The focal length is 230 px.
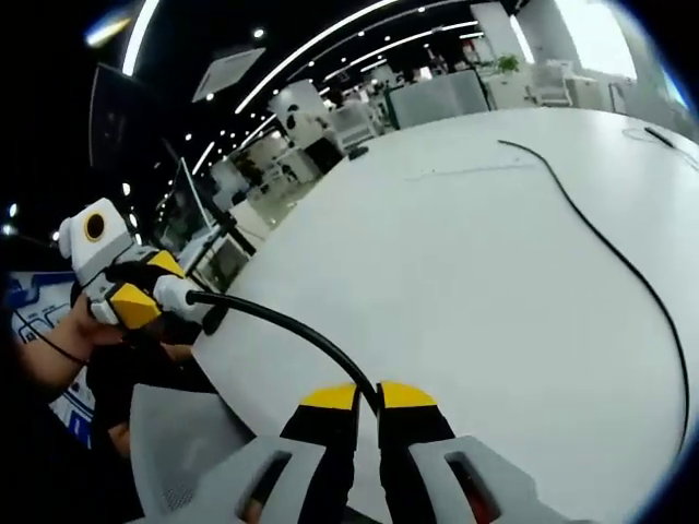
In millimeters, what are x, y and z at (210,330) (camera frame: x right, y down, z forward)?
(-369, 144, 468)

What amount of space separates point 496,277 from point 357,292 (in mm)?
189

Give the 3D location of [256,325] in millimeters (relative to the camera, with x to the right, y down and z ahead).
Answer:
(-196, 102, 396)

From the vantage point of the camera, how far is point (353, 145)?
2.578 meters

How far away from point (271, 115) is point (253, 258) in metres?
5.948

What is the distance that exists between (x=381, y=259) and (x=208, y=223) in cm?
51.0

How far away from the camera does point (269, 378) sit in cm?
29.0

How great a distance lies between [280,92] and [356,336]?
236.18 inches

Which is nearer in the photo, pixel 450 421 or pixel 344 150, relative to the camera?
pixel 450 421

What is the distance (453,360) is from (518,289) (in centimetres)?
10.5

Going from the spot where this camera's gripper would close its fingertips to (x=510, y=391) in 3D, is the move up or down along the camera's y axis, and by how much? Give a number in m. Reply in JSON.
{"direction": "down", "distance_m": 0.041}

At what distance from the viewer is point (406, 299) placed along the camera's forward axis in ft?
0.913

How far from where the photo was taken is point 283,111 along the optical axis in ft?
14.086

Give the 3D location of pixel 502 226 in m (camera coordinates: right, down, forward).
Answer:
(0.201, -0.064, 0.277)

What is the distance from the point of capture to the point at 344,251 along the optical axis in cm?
42.3

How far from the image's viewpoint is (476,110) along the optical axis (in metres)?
0.738

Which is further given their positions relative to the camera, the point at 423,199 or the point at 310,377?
the point at 423,199

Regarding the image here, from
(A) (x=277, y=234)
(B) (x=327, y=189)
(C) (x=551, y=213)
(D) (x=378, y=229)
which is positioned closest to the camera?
(C) (x=551, y=213)

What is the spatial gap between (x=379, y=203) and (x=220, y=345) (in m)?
0.469

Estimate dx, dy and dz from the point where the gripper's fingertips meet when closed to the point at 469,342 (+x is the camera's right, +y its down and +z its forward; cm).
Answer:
(10.3, 0.7, 7.6)

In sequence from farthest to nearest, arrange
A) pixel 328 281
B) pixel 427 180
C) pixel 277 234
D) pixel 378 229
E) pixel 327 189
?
pixel 327 189 → pixel 277 234 → pixel 427 180 → pixel 378 229 → pixel 328 281

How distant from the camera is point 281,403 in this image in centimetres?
25.0

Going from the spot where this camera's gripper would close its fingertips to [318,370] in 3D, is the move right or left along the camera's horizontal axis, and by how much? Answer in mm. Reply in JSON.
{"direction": "left", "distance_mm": 56}

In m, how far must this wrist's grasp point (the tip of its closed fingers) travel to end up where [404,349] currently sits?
0.117

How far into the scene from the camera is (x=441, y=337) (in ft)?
0.723

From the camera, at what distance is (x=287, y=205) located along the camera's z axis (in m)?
3.674

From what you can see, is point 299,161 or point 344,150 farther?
point 299,161
